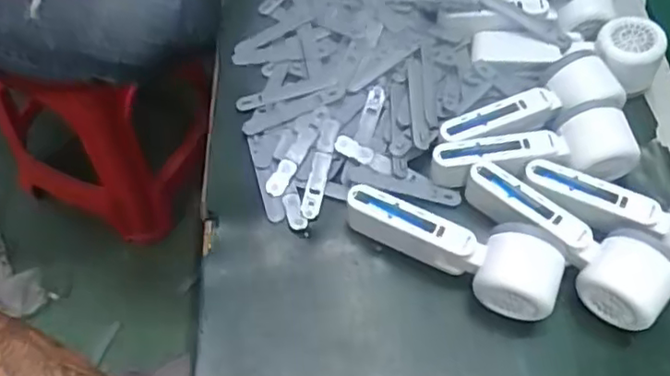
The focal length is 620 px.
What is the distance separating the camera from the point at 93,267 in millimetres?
1319

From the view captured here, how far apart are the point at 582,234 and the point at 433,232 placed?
112 millimetres

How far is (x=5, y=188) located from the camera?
1.355 metres

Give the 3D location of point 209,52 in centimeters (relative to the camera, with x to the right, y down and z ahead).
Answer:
(-13.5, -14.5, 66.1)

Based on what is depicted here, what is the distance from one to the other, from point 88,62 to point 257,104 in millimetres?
214

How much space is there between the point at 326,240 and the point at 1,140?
3.761ft

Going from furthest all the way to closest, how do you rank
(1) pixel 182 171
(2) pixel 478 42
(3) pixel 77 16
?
(1) pixel 182 171 > (3) pixel 77 16 > (2) pixel 478 42

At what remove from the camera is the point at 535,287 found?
17.01 inches

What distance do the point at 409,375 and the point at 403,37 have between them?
12.35 inches

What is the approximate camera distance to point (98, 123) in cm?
110.0

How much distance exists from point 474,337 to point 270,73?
30.3 cm

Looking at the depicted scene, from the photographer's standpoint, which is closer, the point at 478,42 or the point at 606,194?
the point at 606,194

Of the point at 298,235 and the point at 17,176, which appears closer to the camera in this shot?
the point at 298,235

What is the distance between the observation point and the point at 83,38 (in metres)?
0.635

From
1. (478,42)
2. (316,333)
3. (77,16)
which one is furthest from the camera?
(77,16)

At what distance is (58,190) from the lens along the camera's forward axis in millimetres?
1262

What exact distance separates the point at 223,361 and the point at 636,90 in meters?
0.438

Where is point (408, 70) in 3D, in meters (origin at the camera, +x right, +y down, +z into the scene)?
(0.066, -0.106, 0.557)

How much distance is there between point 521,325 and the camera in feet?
1.522

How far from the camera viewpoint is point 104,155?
1.151 metres

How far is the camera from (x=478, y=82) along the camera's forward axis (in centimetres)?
56.7

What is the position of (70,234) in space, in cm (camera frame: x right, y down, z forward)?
(-56.3, 9.9, 131.7)

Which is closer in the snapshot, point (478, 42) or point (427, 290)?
point (427, 290)
